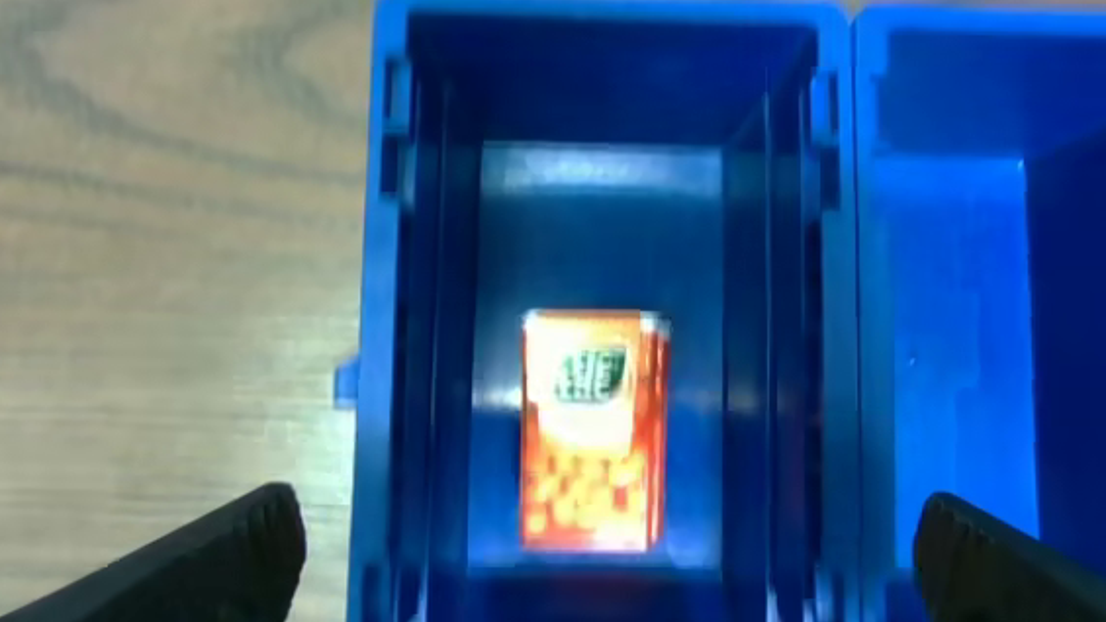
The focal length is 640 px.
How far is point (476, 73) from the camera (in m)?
0.158
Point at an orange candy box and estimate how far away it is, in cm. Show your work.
Position in the image: (594, 454)
Edge pixels: (592, 551), (595, 310)
Span in the image = √((595 − 592)² + (551 − 310)²) = 241 px
Real span ≈ 6.0 cm
Depth = focal length × real span / span in the image = 640 × 6.0 / 241 = 15.9 cm
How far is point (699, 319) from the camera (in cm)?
20.6
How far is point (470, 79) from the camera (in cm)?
16.1
